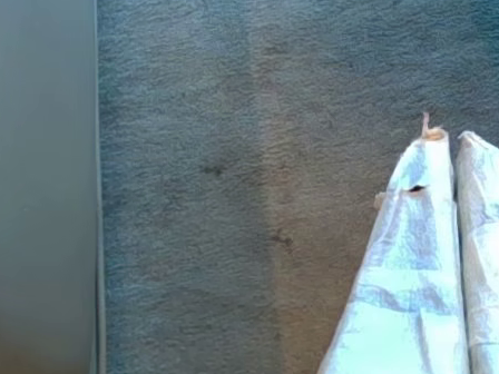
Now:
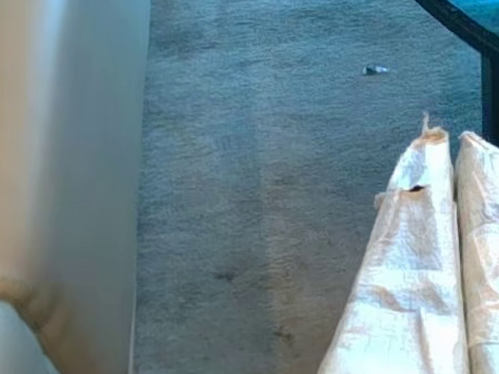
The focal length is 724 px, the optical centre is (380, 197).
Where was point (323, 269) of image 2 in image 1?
[325, 161]
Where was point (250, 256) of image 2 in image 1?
[240, 145]
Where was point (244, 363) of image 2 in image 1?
[239, 274]
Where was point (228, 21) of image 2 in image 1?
out of view
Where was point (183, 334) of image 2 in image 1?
[169, 240]
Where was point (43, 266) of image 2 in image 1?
out of view
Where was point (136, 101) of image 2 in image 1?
out of view
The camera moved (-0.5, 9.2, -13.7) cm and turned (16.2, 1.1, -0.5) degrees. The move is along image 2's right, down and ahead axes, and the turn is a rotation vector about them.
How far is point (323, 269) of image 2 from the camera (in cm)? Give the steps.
Match in image 1: (325, 161)
Lens distortion: small
Without the rotation = (325, 161) rotated by (-16.2, -1.1, 0.5) degrees = (309, 368)
Disparity in y = 368 − 269 = 99 px
Pixels from centre = 368 − 197 = 171 px
Depth = (focal length × move down − pixels from centre × move ahead) / disparity = (724 × 9.2 − 171 × (-13.7)) / 99 = (6660.8 − (-2342.7)) / 99 = 9003.5 / 99 = 90.9 cm
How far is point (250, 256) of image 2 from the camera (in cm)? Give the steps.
Match in image 1: (240, 145)
Lens distortion: small
Without the rotation = (240, 145) rotated by (-16.2, -1.1, 0.5) degrees = (222, 351)
Disparity in y = 351 − 256 = 95 px
Pixels from centre = 351 − 197 = 154 px
Depth = (focal length × move down − pixels from centre × move ahead) / disparity = (724 × 9.2 − 154 × (-13.7)) / 95 = (6660.8 − (-2109.8)) / 95 = 8770.6 / 95 = 92.3 cm
